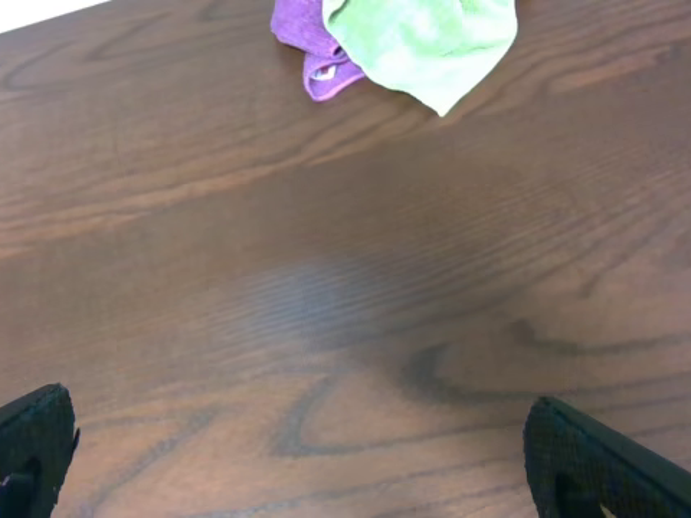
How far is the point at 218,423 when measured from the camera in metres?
0.303

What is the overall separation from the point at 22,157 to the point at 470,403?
46.0 cm

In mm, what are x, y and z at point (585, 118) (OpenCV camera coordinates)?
(199, -117, 410)

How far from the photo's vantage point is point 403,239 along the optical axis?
0.363 metres

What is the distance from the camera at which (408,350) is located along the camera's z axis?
322mm

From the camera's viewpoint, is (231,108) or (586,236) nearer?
(586,236)

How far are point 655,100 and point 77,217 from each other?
505 mm

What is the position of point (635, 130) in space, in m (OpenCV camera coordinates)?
(0.233, -0.104, 0.401)

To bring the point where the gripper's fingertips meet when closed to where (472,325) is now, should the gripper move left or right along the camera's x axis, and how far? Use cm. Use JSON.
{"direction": "right", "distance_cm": 9.6}

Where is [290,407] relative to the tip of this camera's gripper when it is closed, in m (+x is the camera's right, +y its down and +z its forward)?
(-0.027, 0.064, 0.212)

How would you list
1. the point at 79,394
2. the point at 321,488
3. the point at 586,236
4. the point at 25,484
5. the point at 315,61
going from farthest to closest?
1. the point at 315,61
2. the point at 586,236
3. the point at 79,394
4. the point at 321,488
5. the point at 25,484

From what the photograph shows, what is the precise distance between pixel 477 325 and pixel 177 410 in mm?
212

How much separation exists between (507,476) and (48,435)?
269 millimetres

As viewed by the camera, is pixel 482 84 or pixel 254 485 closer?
pixel 254 485

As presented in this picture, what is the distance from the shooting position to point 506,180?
0.384 meters

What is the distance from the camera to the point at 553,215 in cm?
36.7

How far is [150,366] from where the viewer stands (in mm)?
323

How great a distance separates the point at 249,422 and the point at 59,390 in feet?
0.761

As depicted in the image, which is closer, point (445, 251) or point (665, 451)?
point (665, 451)

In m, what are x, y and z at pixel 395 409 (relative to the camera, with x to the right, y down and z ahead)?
(0.031, 0.096, 0.304)

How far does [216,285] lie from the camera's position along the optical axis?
35.1cm

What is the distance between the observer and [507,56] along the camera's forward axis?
450 millimetres

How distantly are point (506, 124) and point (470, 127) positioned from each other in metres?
0.030

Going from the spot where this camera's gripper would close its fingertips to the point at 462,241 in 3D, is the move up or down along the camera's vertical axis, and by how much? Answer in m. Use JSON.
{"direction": "up", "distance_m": 0.048}

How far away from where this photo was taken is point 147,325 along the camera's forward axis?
33.8cm

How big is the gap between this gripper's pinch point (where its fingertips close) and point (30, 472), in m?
0.049

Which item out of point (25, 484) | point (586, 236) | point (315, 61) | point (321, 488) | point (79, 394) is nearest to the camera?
point (25, 484)
